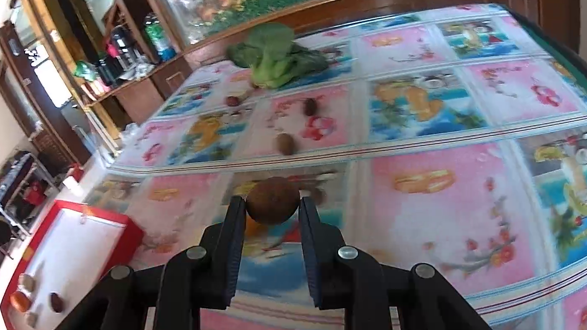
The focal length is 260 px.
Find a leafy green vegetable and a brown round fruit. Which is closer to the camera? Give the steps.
Leafy green vegetable: pixel (278, 61), depth ~ 38.0 cm
Brown round fruit: pixel (273, 200), depth ~ 11.6 cm
Compare the depths: 11.6 < 38.0
Answer: brown round fruit
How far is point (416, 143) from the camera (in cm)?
20.5
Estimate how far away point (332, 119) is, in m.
0.283
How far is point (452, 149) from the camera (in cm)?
18.0
